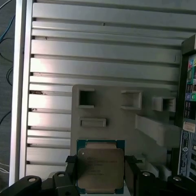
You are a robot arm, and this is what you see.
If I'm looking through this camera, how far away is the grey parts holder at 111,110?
35.6 cm.

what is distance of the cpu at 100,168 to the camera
14.1 cm.

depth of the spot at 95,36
35.5 cm.

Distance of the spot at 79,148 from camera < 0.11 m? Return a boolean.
False

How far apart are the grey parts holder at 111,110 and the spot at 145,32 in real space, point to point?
18.9 cm.

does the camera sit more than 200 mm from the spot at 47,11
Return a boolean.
True

